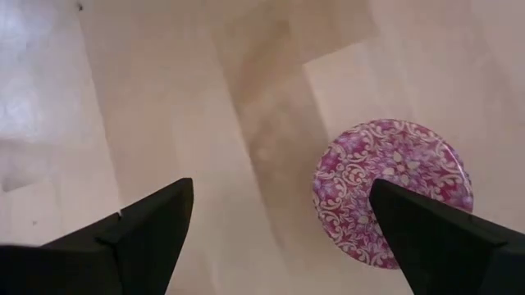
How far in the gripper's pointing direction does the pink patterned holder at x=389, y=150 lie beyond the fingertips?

1.0 cm forward.

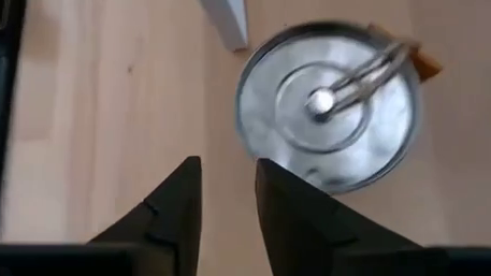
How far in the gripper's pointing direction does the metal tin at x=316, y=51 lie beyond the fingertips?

5.9 cm forward.

